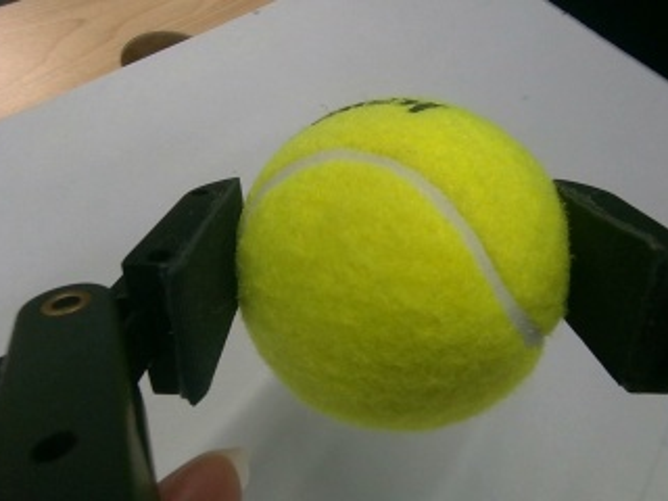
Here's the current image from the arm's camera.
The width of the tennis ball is 6.8cm.
